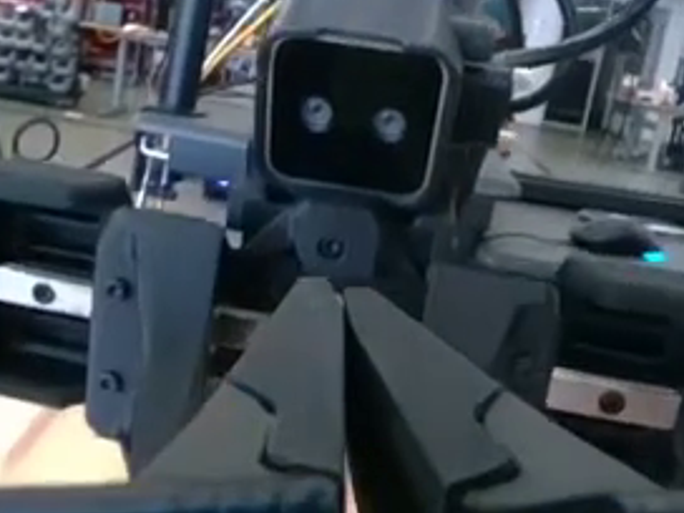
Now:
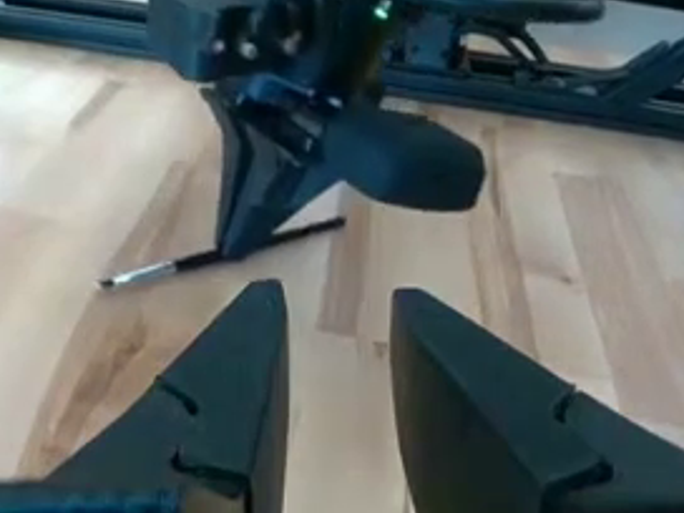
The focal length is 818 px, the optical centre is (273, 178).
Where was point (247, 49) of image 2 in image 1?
moved
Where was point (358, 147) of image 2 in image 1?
moved
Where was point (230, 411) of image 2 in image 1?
on the gripper
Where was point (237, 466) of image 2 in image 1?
on the gripper
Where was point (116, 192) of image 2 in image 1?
out of view
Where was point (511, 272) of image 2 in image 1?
out of view
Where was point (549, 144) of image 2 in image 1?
hidden
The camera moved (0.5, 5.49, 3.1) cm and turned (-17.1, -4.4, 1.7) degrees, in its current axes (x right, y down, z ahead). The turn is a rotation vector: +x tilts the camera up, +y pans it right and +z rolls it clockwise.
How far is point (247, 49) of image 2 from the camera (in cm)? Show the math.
Same point in image 1: it moved, so can't triangulate
Depth by eye ≈ 31.8 cm
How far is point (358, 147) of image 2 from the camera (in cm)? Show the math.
Same point in image 1: it moved, so can't triangulate
Depth by eye ≈ 30.9 cm
